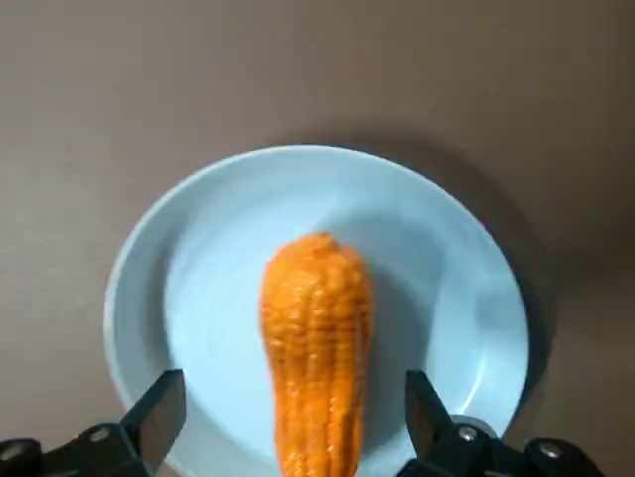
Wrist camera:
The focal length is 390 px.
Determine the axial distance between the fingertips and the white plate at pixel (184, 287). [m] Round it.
0.03 metres

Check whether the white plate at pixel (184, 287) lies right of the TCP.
no

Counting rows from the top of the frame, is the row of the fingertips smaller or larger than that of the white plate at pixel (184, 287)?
larger

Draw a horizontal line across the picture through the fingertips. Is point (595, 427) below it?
yes

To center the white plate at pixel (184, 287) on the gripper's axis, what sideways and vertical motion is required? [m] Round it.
left by 0.06 metres and up by 0.03 metres

